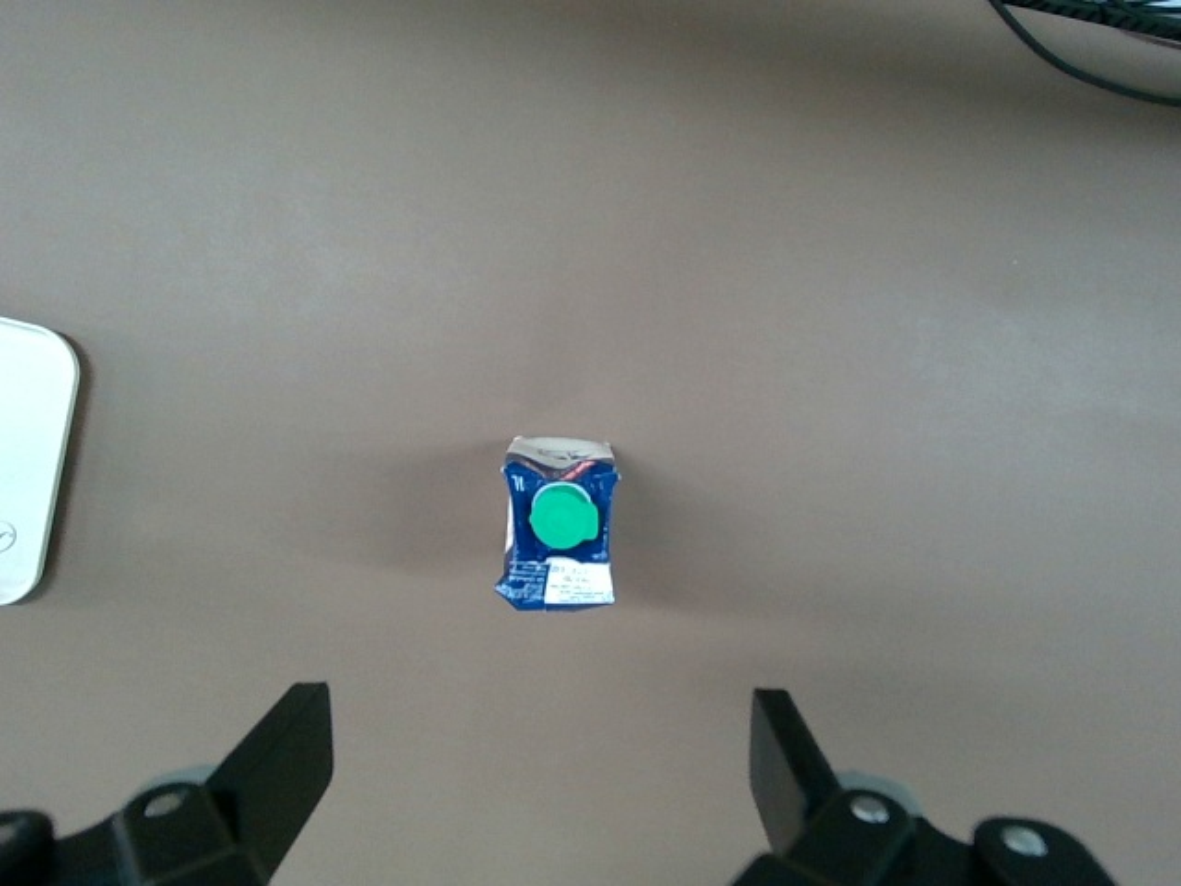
Question: Estimate the green cap at (563, 517)'s real width, not how big it looks in the image. In cm, please.
Answer: 3.3 cm

Question: How far from the camera would you say the green cap at (563, 517) is in cm?
Answer: 36.0 cm

